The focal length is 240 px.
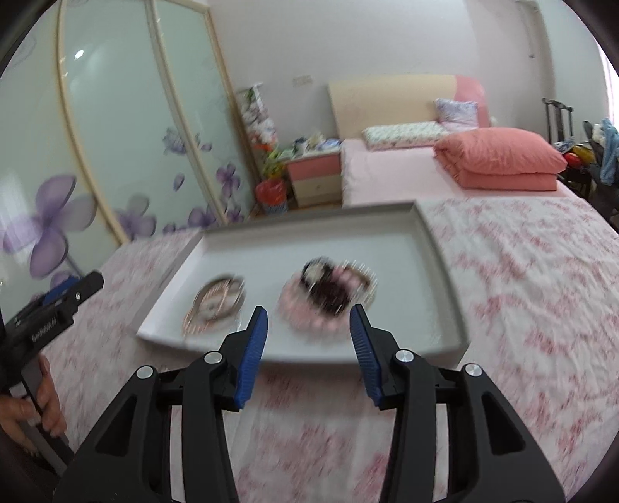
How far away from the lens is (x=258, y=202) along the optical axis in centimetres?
230.4

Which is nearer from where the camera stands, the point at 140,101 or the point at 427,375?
the point at 427,375

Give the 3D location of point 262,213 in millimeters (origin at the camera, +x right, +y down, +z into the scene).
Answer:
(-450, -356, 2232)

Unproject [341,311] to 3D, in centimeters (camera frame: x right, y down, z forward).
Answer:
(2.8, 5.3, 20.3)

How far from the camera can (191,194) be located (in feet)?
4.589

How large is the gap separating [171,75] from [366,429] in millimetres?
1818

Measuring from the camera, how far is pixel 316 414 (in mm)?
145

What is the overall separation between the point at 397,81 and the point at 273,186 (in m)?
1.466

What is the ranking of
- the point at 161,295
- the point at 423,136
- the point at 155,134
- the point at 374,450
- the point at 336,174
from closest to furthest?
the point at 374,450 → the point at 161,295 → the point at 155,134 → the point at 423,136 → the point at 336,174

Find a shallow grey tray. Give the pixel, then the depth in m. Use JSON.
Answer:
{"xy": [310, 217], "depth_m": 0.325}

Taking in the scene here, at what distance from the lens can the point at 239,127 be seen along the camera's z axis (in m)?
2.007

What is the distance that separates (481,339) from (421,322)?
59 millimetres

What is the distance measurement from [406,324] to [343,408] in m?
0.089

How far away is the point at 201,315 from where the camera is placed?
9.71 inches

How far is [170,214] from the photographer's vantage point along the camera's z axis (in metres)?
1.208

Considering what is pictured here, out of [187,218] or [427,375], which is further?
[187,218]

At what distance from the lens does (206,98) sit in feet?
4.898

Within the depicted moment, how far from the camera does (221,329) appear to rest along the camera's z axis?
229 millimetres
